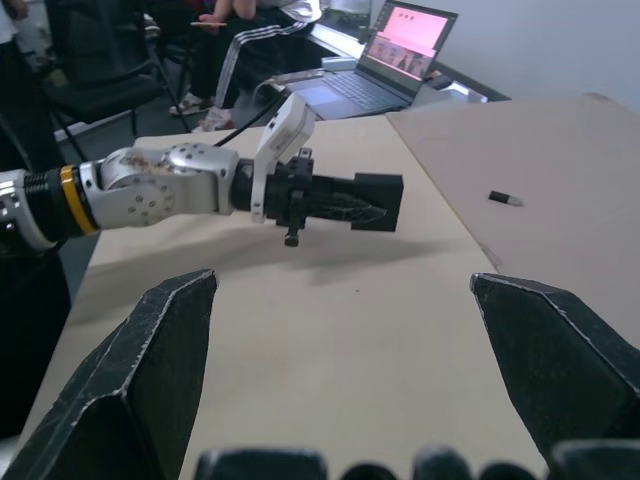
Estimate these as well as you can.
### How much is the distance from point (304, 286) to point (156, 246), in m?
0.160 m

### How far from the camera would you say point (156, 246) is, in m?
0.396 m

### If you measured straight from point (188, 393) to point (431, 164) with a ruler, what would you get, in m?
0.486 m

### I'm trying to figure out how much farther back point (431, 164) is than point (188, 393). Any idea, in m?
0.435 m

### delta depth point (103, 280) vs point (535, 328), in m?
0.288 m

